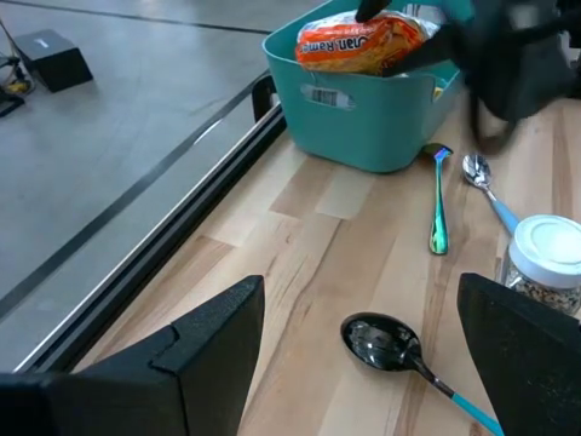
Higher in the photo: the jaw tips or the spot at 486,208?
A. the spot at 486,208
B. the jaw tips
A.

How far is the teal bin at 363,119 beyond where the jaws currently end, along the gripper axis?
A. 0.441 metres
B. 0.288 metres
B.

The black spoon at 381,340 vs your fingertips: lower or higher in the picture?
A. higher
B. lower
B.

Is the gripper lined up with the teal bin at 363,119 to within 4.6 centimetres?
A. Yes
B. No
A.

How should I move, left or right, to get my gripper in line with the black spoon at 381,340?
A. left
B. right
B.

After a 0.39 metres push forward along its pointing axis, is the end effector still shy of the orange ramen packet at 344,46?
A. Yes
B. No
B.

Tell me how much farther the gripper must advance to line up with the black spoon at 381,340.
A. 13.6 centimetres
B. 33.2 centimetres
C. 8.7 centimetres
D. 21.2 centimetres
A.

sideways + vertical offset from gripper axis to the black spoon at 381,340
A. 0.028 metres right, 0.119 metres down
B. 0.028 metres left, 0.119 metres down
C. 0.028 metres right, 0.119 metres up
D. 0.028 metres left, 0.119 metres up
A.

